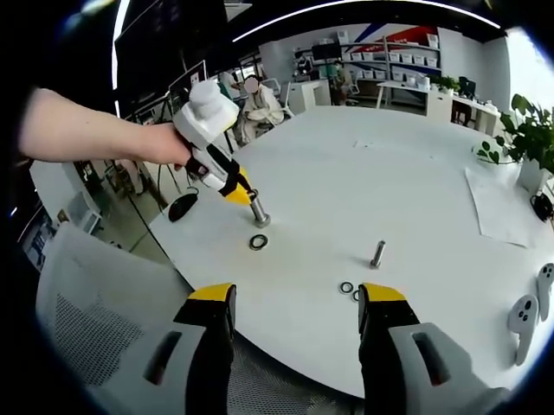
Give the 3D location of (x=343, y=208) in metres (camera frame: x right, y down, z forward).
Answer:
(0.106, 0.006, 0.357)

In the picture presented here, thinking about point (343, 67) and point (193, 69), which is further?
point (343, 67)

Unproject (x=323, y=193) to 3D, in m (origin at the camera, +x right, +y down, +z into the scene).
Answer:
(0.074, -0.028, 0.405)

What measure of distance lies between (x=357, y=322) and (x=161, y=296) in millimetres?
322

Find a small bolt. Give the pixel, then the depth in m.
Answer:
(378, 252), 0.221 m

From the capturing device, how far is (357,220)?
32.5cm

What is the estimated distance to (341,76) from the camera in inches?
142.79

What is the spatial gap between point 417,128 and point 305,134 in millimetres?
516

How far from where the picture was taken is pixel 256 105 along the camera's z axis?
2.292 metres

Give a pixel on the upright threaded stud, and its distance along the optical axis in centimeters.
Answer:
(260, 211), 34.5 centimeters

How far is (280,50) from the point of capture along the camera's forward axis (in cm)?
406.4

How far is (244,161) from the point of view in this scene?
63.1 cm

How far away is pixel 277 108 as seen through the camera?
90.78 inches

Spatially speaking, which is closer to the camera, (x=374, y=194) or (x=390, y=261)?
(x=390, y=261)

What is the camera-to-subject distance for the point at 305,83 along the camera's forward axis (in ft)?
10.939

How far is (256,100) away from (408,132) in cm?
222.7

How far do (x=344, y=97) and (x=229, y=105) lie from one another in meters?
4.706

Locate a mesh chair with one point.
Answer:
(96, 320)

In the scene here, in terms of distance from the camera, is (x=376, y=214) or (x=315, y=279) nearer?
(x=315, y=279)

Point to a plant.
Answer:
[518,139]

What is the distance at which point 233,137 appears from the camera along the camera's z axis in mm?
2566
